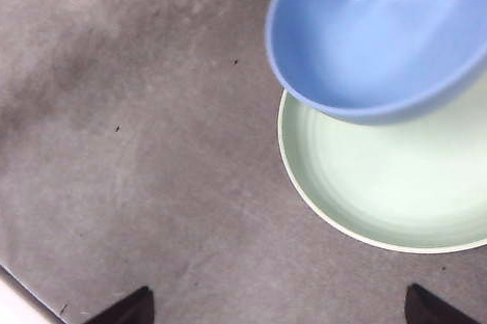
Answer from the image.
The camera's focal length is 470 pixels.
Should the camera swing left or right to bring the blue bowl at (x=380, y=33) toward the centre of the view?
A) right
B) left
A)

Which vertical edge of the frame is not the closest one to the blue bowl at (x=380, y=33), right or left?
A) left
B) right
A)

